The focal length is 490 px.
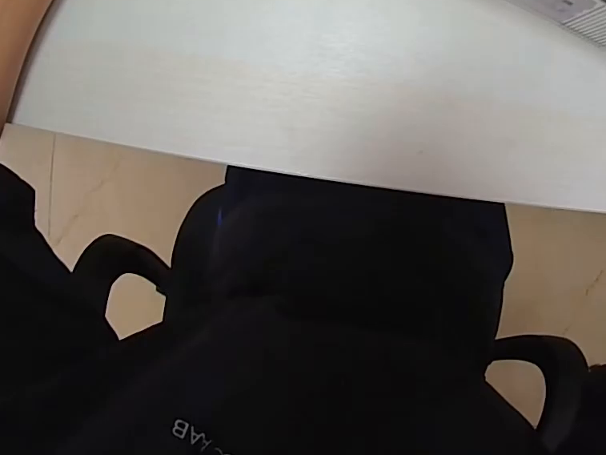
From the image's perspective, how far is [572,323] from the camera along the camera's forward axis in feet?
3.222

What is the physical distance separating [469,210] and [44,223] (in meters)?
1.002

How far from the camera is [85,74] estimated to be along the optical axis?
281 mm

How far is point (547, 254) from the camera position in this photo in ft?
3.377

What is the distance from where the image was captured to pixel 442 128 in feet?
0.889

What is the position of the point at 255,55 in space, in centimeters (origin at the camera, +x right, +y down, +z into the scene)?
(-2.9, -9.7, 27.1)

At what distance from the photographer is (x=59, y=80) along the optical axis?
283 mm

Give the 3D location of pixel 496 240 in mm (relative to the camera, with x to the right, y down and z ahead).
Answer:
(221, 20, 539)

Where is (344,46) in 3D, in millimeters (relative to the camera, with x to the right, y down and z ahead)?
(22, -102, 266)

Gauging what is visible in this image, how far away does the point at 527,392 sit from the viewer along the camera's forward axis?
1.818 feet

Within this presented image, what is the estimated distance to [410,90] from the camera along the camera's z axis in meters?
0.267

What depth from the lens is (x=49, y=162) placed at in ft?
3.516

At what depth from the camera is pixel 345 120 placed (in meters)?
0.274
